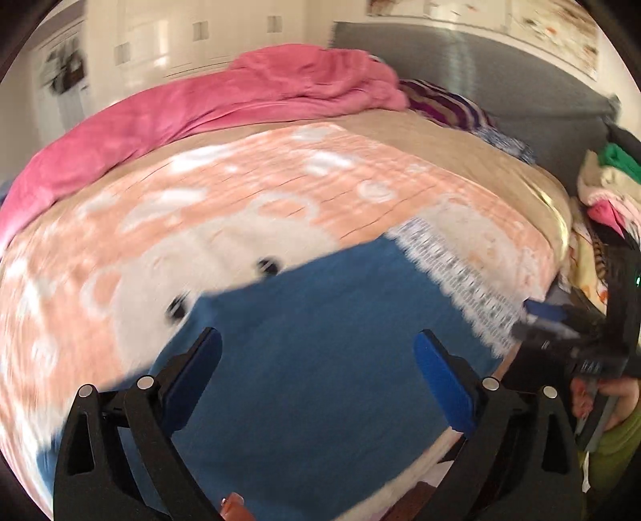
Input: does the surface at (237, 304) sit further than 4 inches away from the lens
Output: yes
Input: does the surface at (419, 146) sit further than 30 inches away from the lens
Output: no
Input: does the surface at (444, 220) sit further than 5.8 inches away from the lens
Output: yes
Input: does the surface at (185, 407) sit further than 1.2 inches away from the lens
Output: yes
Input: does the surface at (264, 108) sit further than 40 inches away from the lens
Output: no
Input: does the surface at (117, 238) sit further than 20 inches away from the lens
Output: no
